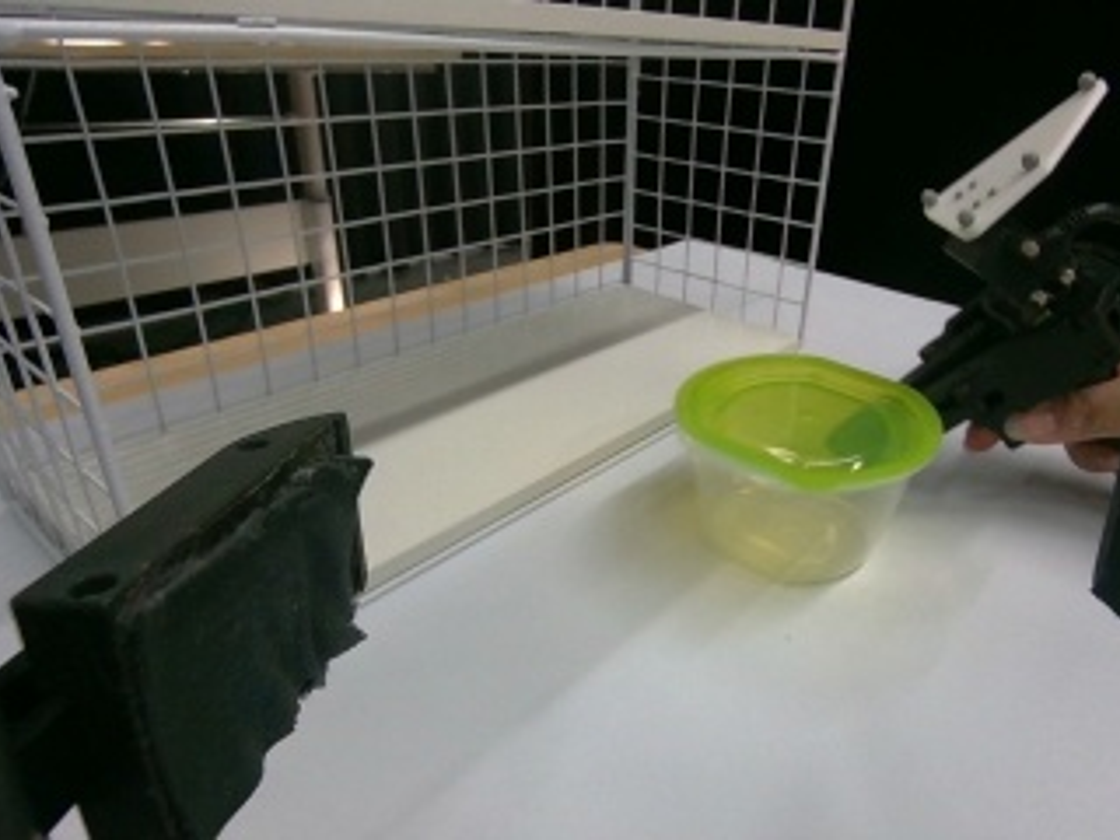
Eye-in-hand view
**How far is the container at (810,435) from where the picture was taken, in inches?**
The camera is 14 inches from the container at (810,435).

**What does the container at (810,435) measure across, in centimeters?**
roughly 10 centimeters

